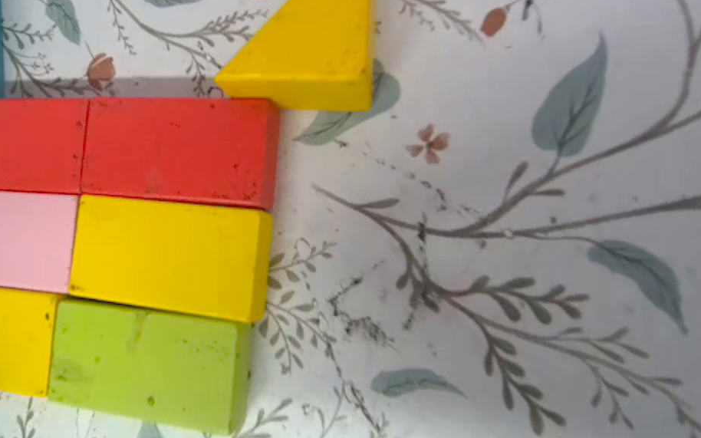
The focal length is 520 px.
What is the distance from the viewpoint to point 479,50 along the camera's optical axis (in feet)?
0.517

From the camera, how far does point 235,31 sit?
166mm

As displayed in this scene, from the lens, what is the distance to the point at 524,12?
15.7 cm

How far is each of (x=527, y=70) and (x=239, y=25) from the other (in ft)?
0.291

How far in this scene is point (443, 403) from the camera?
0.151 m

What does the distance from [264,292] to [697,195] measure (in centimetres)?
11.7

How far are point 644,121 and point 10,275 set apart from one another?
191 millimetres

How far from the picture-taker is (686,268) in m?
0.148

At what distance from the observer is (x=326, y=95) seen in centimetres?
14.4

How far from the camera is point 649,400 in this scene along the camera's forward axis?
0.147m

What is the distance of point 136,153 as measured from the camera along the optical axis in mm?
151

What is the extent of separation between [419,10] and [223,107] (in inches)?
2.57

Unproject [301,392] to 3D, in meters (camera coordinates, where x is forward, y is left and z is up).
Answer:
(0.155, 0.016, -0.048)

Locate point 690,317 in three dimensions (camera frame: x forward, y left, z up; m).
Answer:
(0.147, -0.083, -0.023)
